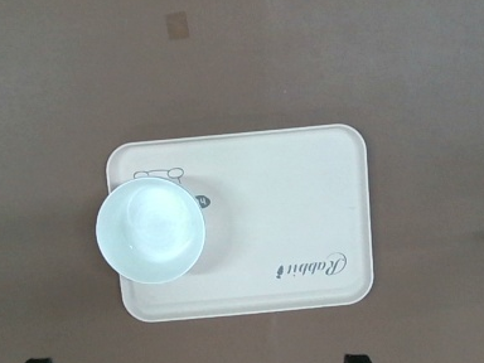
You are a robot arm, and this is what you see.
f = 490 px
In the real world, how wide is the white bowl at pixel <150, 226> (cm)? Digits only.
Answer:
11.9
